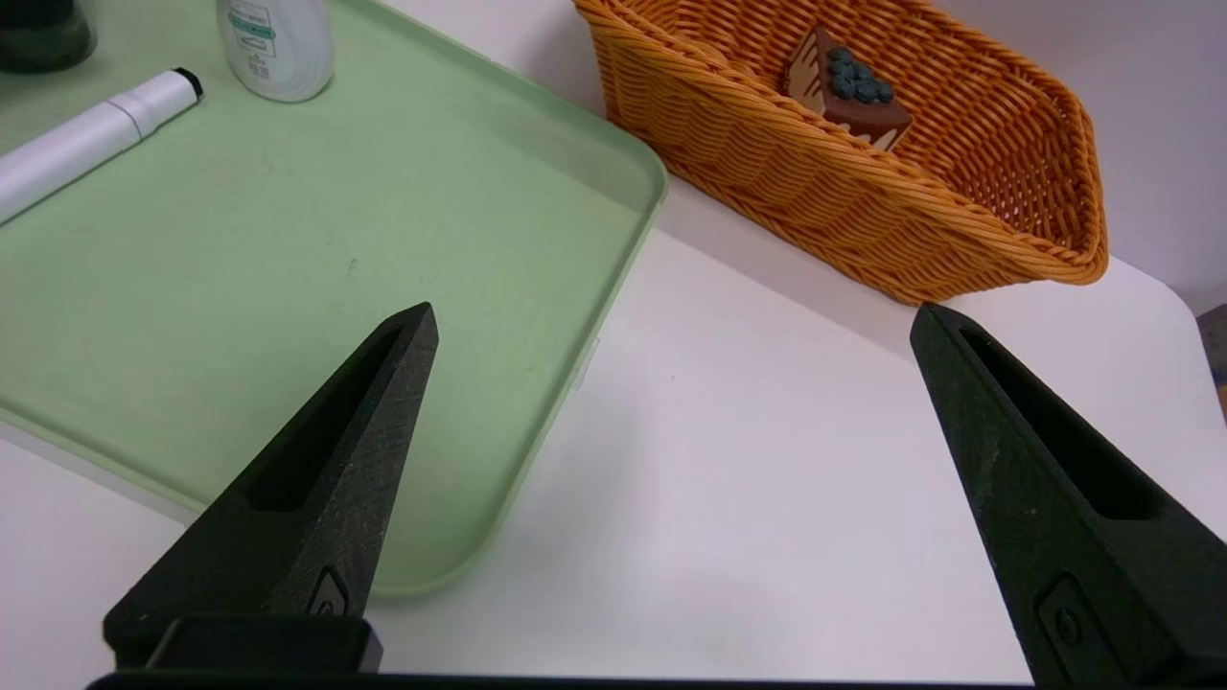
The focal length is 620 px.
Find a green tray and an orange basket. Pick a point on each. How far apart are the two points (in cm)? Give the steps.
Green tray: pixel (206, 269), depth ≈ 24.7 cm
Orange basket: pixel (960, 214), depth ≈ 28.0 cm
Offset across the image ≈ 32.1 cm
Depth offset = 28.0 - 24.7 = 3.3 cm
Straight-line distance = √(offset across the image² + depth offset²) = √(32.1² + 3.3²) = 32.3 cm
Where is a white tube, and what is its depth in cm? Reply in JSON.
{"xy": [53, 159], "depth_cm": 23.5}
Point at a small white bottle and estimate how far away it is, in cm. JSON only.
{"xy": [274, 30], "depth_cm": 26.9}
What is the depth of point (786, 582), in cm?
25.6
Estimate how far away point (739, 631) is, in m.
0.240
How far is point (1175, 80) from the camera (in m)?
0.384
